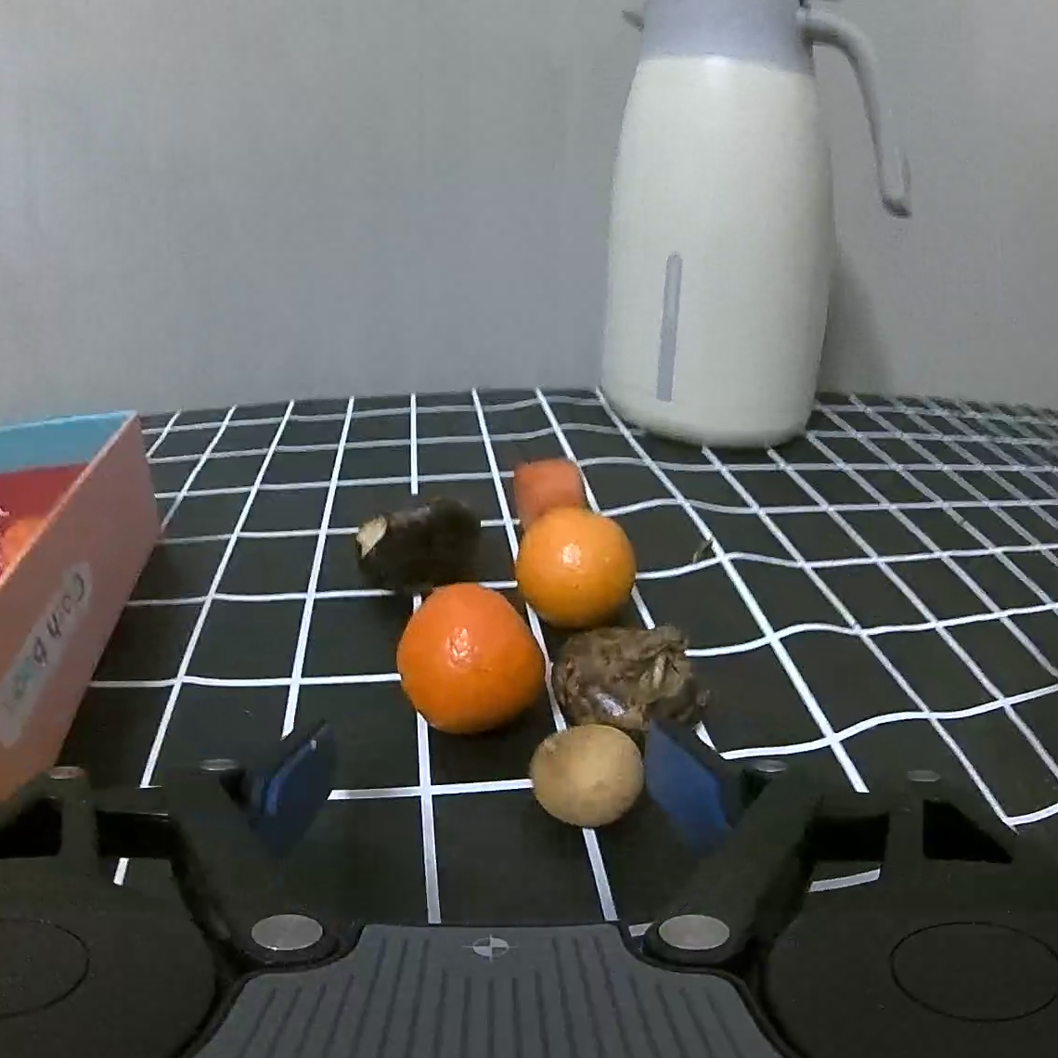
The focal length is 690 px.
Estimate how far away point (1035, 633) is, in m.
0.213
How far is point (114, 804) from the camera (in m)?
0.082
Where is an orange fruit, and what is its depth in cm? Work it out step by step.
Location: (469, 659)
Opposite edges: (433, 592), (499, 725)
Apparent size = √((499 − 433)² + (725 − 592)²) = 148 px
Actual size ≈ 3.8 cm
Distance = focal length × actual size / apparent size = 690 × 3.8 / 148 = 17.7 cm
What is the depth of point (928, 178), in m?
0.386
